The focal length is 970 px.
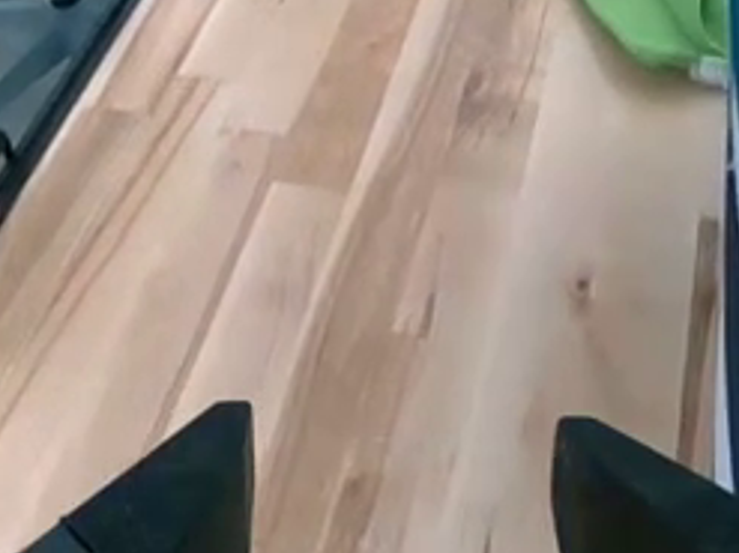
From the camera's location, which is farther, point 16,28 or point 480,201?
point 16,28

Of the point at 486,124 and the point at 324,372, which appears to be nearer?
the point at 324,372

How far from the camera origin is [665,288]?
0.468 metres

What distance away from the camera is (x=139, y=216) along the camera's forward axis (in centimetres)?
51.9

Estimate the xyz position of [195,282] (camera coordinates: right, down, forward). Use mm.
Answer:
(-89, 3, 490)

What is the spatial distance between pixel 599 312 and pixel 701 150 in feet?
0.389

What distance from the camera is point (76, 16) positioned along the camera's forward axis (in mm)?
1663

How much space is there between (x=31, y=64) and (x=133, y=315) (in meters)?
1.359

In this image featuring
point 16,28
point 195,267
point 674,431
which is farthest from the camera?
point 16,28

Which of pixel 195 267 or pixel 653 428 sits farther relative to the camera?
pixel 195 267

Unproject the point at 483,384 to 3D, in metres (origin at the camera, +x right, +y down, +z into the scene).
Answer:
(0.051, 0.049, 0.444)

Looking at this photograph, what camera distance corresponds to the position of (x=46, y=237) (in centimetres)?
51.4

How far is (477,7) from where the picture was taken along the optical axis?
0.601 metres

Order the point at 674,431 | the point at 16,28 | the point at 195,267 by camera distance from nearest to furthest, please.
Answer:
the point at 674,431, the point at 195,267, the point at 16,28

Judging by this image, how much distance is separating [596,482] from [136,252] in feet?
1.437

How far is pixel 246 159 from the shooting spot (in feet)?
1.769

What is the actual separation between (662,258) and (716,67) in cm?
13.0

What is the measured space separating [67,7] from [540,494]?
4.965ft

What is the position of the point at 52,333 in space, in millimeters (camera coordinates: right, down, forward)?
(-160, 29, 477)

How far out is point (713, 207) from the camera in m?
0.493

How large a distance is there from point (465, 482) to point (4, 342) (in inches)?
9.39

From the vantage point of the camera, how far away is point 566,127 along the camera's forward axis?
1.759ft

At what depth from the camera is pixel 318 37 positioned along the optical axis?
59.8 cm
